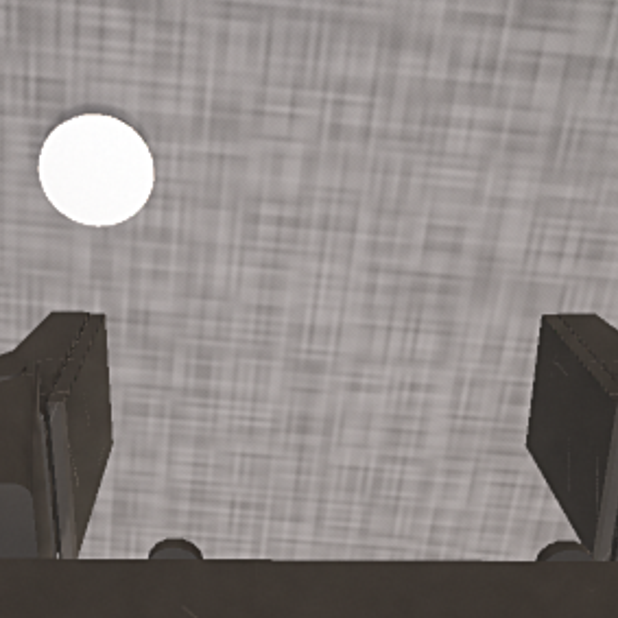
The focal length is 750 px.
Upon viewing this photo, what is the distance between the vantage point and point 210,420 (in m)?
0.18

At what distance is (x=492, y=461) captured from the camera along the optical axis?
0.634ft

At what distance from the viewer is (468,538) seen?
202 millimetres

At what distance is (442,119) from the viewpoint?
157 mm

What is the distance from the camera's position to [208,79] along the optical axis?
0.15 metres

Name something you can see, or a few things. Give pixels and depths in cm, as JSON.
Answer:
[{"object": "coin", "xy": [97, 169], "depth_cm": 15.3}]

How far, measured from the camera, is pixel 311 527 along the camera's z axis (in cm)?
19.8

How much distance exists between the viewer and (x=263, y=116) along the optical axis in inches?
6.04

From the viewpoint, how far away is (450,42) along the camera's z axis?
0.15 metres
